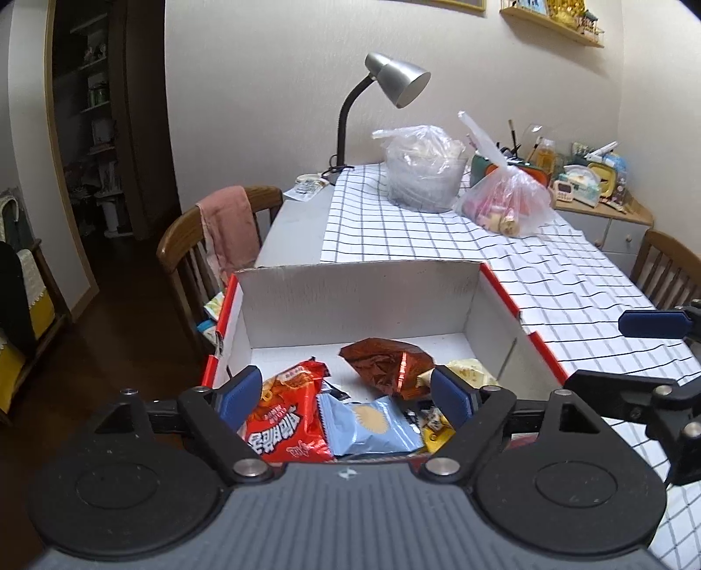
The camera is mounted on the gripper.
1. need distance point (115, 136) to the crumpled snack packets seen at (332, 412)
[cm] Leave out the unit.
276.2
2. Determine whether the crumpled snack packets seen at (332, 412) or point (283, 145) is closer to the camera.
crumpled snack packets seen at (332, 412)
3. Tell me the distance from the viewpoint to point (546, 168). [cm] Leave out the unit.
89.7
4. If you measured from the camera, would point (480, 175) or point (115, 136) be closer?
point (480, 175)
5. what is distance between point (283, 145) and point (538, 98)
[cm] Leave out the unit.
98.0
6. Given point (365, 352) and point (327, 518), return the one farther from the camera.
point (365, 352)
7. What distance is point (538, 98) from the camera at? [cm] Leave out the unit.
92.8
